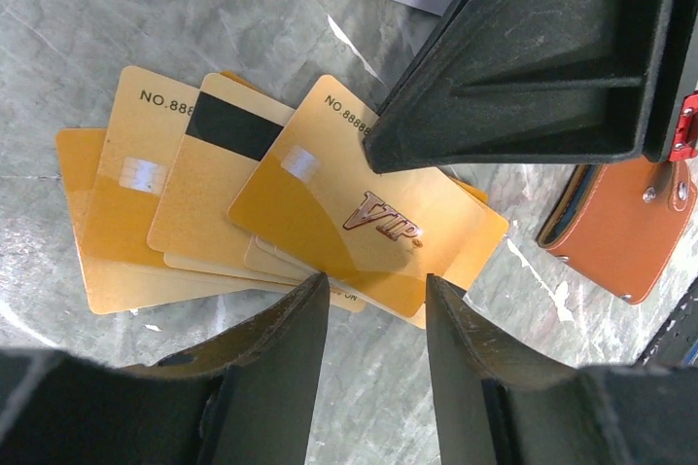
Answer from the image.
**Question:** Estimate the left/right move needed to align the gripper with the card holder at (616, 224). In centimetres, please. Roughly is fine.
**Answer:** Right: 12 cm.

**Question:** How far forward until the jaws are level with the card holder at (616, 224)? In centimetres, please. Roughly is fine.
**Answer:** 6 cm.

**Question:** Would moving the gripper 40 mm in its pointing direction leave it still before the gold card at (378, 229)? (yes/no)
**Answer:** No.

